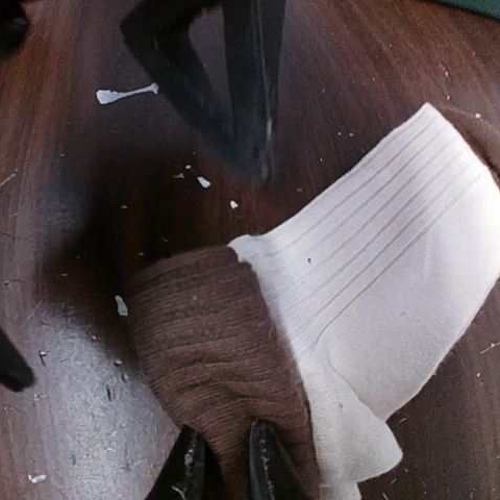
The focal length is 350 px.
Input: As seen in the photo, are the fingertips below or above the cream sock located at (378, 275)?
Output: below
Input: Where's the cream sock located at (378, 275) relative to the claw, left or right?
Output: right
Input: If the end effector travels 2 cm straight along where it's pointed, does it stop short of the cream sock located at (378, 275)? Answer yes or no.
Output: yes
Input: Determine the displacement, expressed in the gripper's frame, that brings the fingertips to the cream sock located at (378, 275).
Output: 5.6 cm right, then 2.9 cm up, then 4.6 cm forward
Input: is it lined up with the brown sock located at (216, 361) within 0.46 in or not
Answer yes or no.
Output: no
